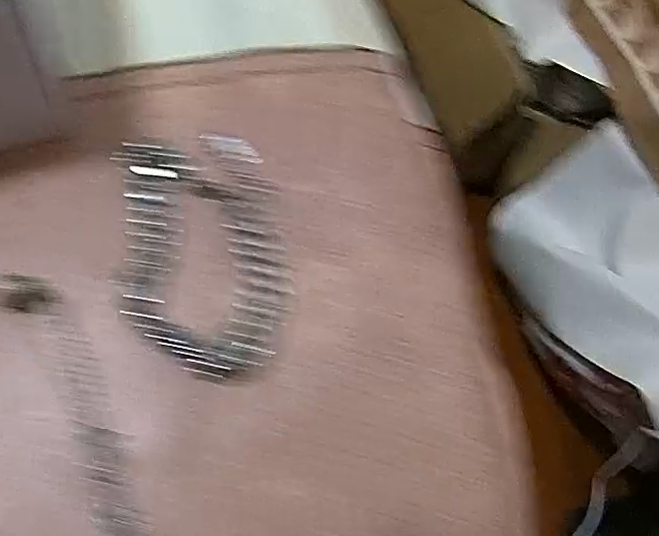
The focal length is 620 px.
In camera coordinates, the spot at pixel (524, 106) has a depth of 57.5 centimeters.
Seen from the camera, the spot at pixel (313, 534) lies at a depth of 15.4 centimeters.
The segment joining the spot at pixel (313, 534) and the spot at pixel (491, 246) has a length of 59.3 centimeters.
In camera coordinates, the spot at pixel (289, 303) has a depth of 17.9 centimeters.
The Euclidean distance from the spot at pixel (555, 127) to the spot at pixel (524, 106) measures 3.5 centimeters.
Seen from the camera, the spot at pixel (606, 253) lies at a depth of 57.0 centimeters.
The estimated depth of the spot at pixel (476, 47) from the camera is 61.3 centimeters.
